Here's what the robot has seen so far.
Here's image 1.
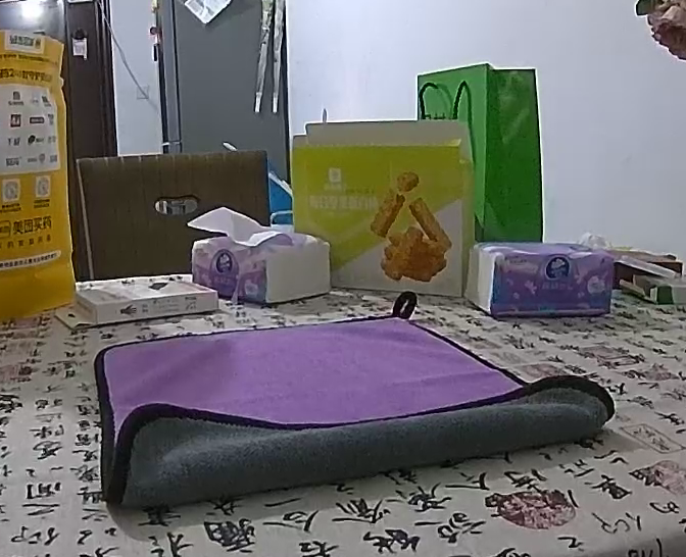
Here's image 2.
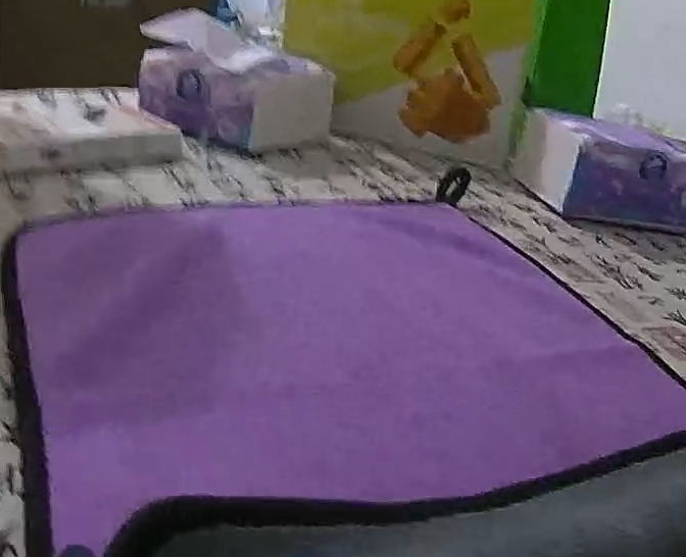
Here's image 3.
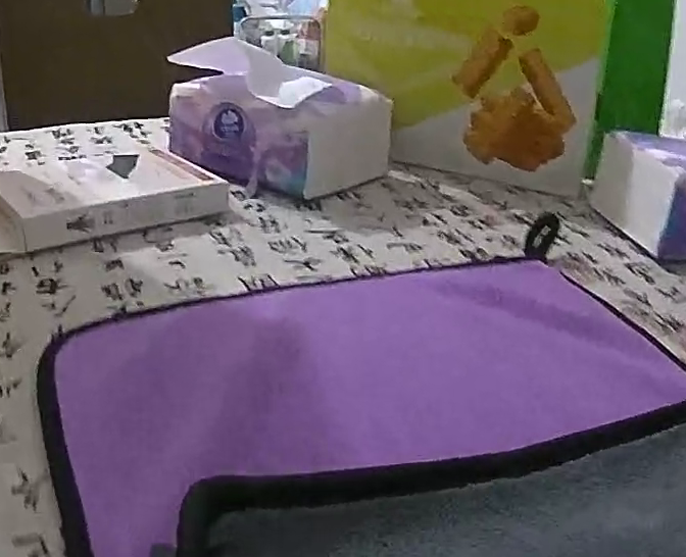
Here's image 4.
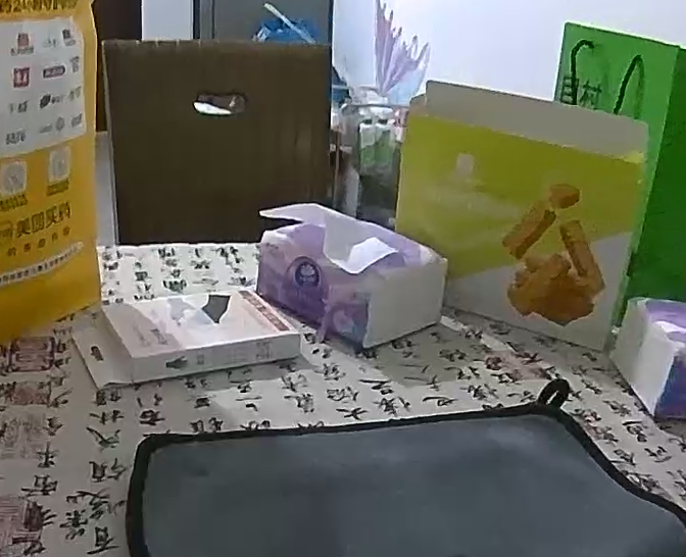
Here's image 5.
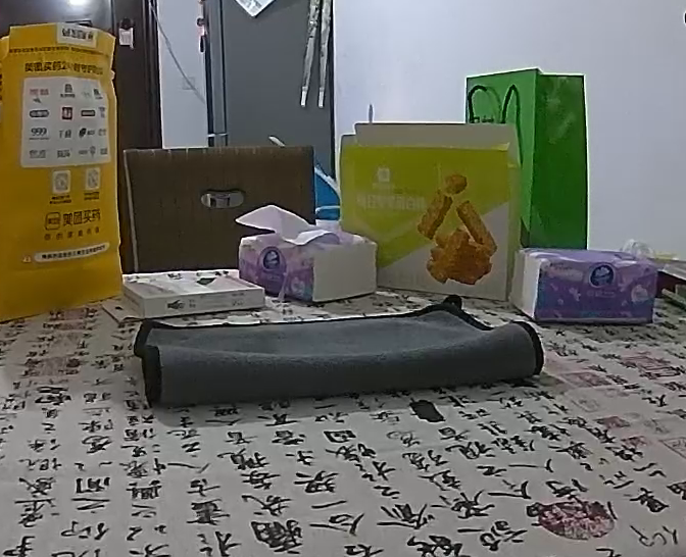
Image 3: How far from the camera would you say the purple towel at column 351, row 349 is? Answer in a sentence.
The camera sees the purple towel at column 351, row 349 at a depth of 33.1 cm.
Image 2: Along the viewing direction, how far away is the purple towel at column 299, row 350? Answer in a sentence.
The purple towel at column 299, row 350 lies at roughly 30.6 cm from the camera.
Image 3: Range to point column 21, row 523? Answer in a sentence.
Measured from the camera, point column 21, row 523 is 22.0 cm away.
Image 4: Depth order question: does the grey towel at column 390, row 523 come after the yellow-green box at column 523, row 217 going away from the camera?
nope
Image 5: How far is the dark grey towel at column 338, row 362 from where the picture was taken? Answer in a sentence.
Measured from the camera, the dark grey towel at column 338, row 362 is 52.2 cm away.
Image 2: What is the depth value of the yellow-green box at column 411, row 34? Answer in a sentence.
The picture puts the yellow-green box at column 411, row 34 at a depth of 62.2 cm.
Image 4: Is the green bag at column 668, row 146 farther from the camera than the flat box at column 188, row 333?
yep
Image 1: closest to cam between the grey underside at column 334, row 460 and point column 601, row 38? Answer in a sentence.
Checking the grey underside at column 334, row 460 against point column 601, row 38, the one with less depth is the grey underside at column 334, row 460.
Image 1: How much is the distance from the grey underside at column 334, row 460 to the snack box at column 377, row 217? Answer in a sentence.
The segment joining the grey underside at column 334, row 460 and the snack box at column 377, row 217 has a length of 53.1 cm.
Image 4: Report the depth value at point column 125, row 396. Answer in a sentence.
Seen from the camera, point column 125, row 396 lies at a depth of 50.5 cm.
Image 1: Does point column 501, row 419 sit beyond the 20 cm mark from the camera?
yep
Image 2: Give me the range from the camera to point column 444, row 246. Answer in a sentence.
Measured from the camera, point column 444, row 246 is 43.8 cm away.
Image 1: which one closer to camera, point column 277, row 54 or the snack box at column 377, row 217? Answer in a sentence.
Comparing point column 277, row 54 and the snack box at column 377, row 217, the smaller distance from the camera belongs to the snack box at column 377, row 217.
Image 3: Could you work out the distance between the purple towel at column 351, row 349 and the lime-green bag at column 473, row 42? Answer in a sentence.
From the purple towel at column 351, row 349 to the lime-green bag at column 473, row 42 it is 31.4 cm.
